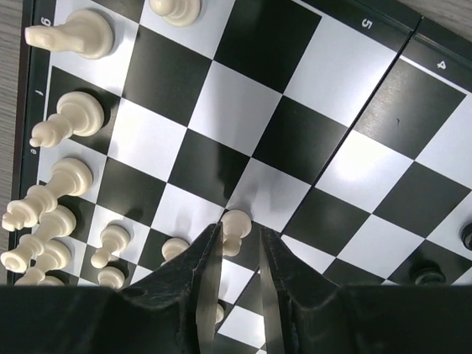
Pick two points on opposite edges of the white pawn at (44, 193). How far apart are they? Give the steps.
Real size ≈ 4.5 cm
Edges: (1, 222), (86, 166)
Size in the image = √((86 − 1)² + (222 − 166)²) = 102 px
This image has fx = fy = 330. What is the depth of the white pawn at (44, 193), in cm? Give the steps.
Distance = focal length × real size ÷ size in the image = 330 × 4.5 ÷ 102 = 14.6 cm
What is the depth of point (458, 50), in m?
0.120
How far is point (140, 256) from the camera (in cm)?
19.1
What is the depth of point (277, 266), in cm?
9.5
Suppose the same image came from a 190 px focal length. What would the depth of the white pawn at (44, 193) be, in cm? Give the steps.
Distance = focal length × real size ÷ size in the image = 190 × 4.5 ÷ 102 = 8.4 cm
